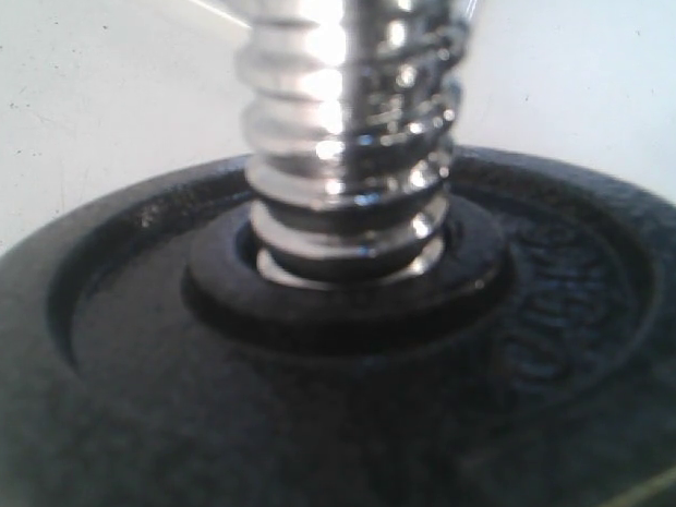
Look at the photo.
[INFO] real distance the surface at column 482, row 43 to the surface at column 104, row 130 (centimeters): 21.3
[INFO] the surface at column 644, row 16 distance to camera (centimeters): 34.5
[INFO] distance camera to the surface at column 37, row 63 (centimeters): 24.7
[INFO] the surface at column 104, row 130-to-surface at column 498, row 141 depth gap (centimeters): 5.0
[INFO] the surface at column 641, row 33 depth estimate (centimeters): 34.1
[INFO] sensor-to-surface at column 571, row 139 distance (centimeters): 31.0
